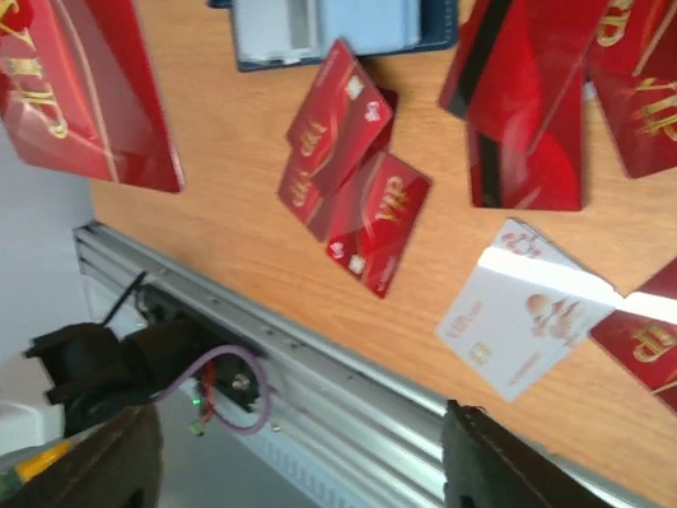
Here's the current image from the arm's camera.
### which direction does the red credit card near column 653, row 115 need to go to line up with the gripper, right or left as seen in the picture?
left

### Which direction, right or left, would a robot push the red credit card near column 653, row 115 to get it to the red VIP card near column 379, row 204?
left

### With respect to the image's vertical axis, is the red VIP card near column 379, row 204 displaced down or up from the red credit card near column 653, row 115?
down

### Which way, closer to the camera or farther from it, must the red credit card near column 653, row 115 be carried to arrive at the red VIP card near column 379, row 204?
farther

